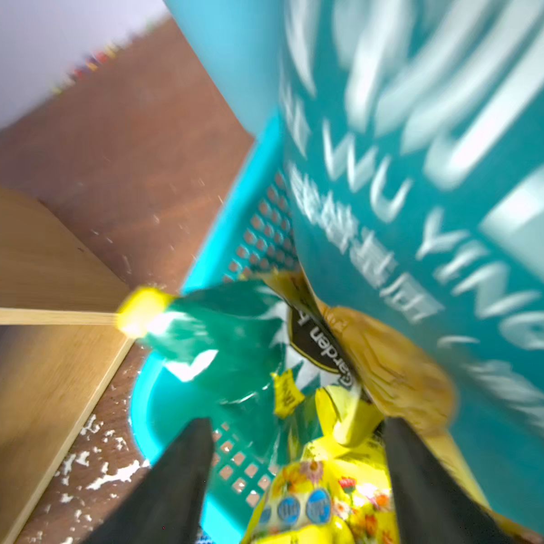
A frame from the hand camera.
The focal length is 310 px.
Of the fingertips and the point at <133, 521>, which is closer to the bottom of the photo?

The point at <133, 521>

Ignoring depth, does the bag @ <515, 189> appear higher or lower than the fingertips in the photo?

Higher

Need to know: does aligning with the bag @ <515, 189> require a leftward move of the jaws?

No

